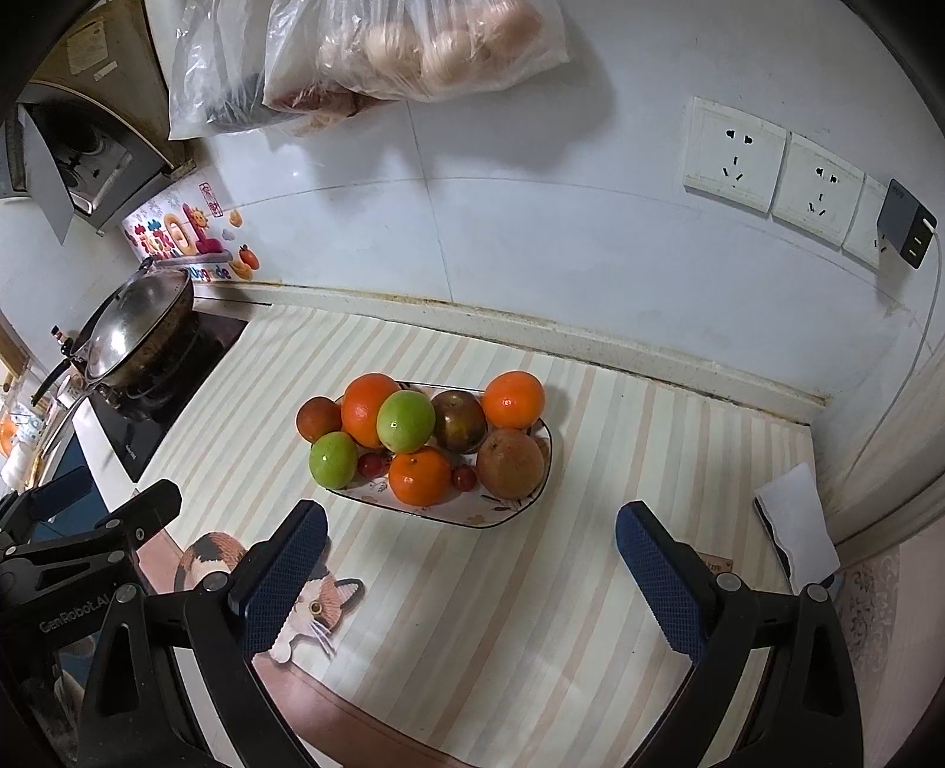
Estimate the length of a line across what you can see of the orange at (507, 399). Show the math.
Actual size ≈ 6.5 cm
Edges: (481, 399), (544, 399)
Size in the image = 544 - 481 = 63 px
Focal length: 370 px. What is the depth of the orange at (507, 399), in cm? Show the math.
Distance from the camera = focal length · actual size / size in the image = 370 · 6.5 / 63 = 38.2 cm
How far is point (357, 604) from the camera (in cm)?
32.5
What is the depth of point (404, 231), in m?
0.43
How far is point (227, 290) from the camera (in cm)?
71.2
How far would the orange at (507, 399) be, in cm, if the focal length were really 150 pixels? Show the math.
Distance from the camera = focal length · actual size / size in the image = 150 · 6.5 / 63 = 15.5 cm
